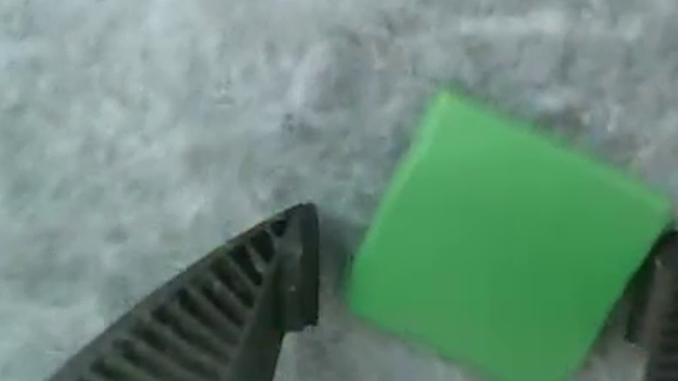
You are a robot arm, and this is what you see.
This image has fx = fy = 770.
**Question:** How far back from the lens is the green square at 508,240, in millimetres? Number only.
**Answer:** 132

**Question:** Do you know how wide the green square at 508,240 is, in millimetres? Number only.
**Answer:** 43

